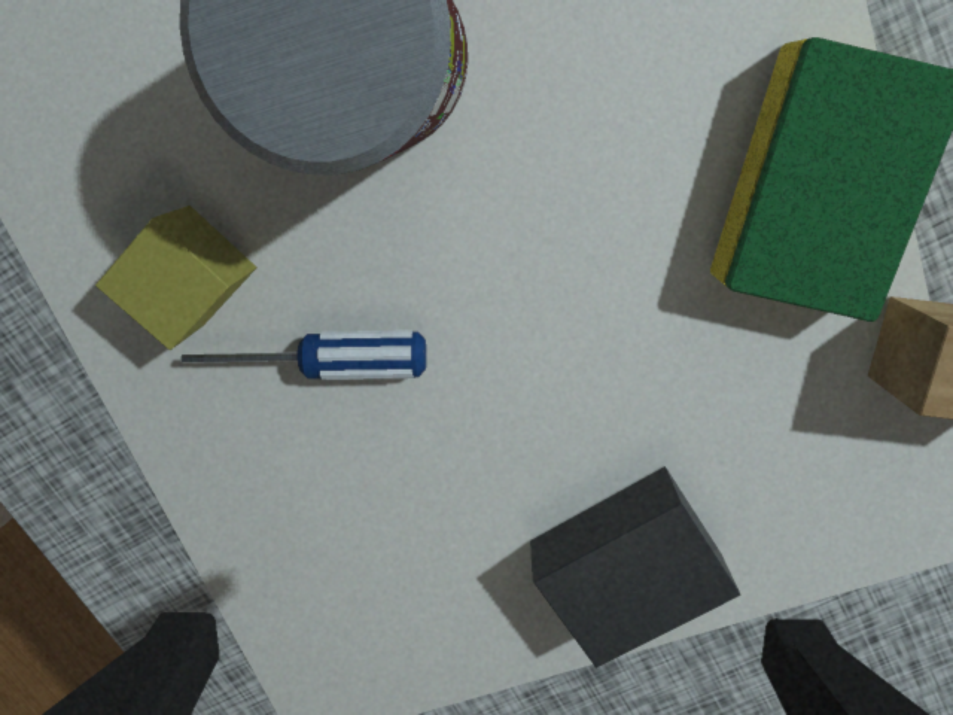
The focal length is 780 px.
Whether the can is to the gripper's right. No
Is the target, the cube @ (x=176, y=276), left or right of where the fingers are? Left
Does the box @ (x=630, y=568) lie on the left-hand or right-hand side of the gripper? Right
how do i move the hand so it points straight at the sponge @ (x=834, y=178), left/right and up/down 12.8cm right, 6.0cm up
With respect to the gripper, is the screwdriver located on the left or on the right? Left
